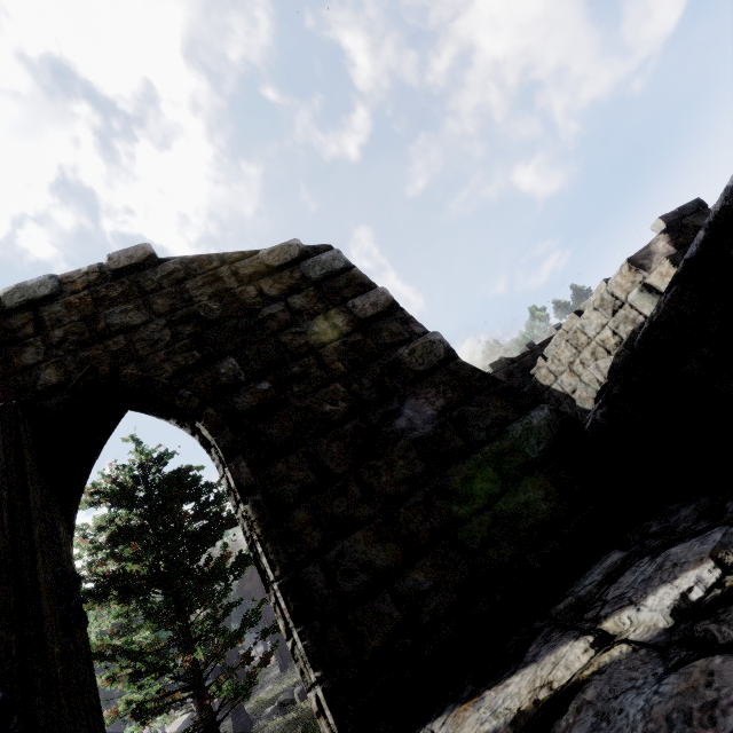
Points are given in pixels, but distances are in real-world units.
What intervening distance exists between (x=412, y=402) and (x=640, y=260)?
590 centimetres

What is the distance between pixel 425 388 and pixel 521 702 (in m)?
2.63

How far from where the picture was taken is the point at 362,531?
3.24 meters

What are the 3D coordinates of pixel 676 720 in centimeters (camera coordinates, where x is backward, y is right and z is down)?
(-112, 95, 109)

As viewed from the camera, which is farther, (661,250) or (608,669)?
(661,250)

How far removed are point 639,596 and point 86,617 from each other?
13.4 ft

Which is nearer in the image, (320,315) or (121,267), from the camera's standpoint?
(320,315)

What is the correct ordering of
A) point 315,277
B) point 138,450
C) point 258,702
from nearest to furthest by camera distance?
point 315,277 < point 138,450 < point 258,702

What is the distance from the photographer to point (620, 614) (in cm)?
195

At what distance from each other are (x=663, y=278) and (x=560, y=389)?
4.02 m

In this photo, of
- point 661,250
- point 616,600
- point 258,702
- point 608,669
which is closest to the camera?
point 608,669

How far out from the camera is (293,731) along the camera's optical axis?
43.9 ft

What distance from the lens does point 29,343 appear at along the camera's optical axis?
4.26 meters

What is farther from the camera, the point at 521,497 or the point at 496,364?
the point at 496,364

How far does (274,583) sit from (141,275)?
13.7 ft

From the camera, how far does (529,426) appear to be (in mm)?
3770

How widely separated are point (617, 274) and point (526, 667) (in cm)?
733

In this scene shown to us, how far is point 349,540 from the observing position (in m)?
3.21

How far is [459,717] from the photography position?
2.11 metres

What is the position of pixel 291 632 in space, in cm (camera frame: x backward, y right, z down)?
(-300, -61, 218)

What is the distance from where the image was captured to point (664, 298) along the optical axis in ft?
6.64

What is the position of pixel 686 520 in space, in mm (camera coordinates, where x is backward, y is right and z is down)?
(-2498, 2182, 1050)

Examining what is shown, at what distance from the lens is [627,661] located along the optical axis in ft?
5.09
